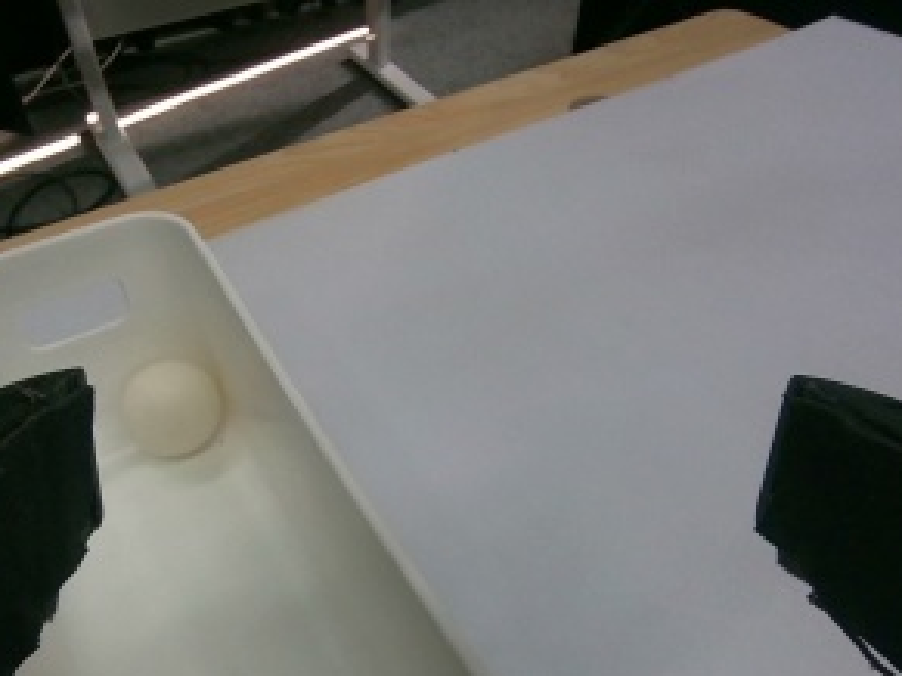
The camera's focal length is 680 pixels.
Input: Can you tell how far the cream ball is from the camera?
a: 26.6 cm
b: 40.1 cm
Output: a
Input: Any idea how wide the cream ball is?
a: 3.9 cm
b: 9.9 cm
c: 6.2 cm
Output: a
